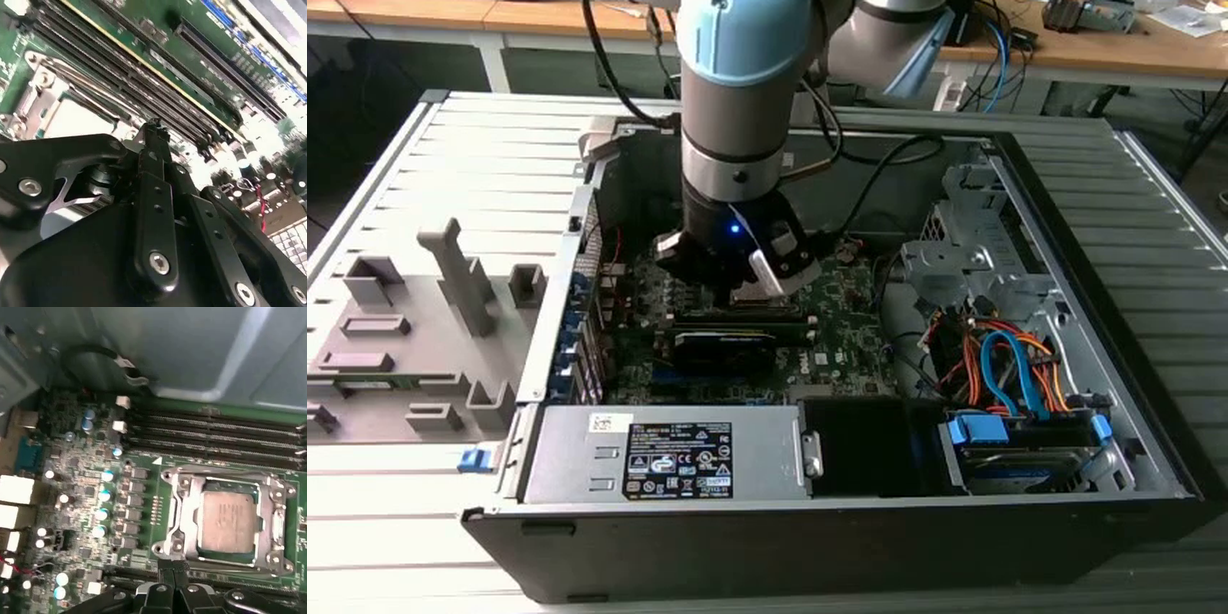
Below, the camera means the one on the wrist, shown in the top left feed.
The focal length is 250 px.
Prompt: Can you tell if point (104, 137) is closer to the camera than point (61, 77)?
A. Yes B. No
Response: A.

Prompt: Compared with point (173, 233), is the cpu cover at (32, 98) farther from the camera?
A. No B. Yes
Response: B.

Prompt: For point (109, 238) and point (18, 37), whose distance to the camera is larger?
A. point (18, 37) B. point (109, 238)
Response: A.

